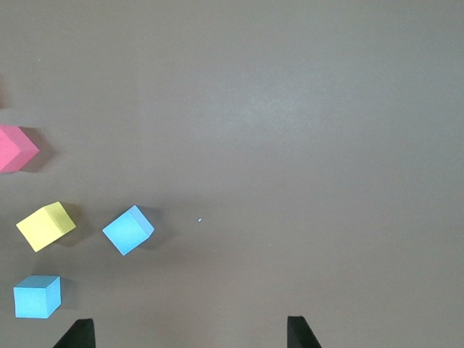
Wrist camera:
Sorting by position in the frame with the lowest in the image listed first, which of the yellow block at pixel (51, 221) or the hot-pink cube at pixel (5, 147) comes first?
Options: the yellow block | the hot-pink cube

the yellow block

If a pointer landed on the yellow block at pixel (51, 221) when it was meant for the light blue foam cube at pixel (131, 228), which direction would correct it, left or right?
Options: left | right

right

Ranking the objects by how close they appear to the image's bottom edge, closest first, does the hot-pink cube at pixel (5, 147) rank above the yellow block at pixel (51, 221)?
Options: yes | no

no

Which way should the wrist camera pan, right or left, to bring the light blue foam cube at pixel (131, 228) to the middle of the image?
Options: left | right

left

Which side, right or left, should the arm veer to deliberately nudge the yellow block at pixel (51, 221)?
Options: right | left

left

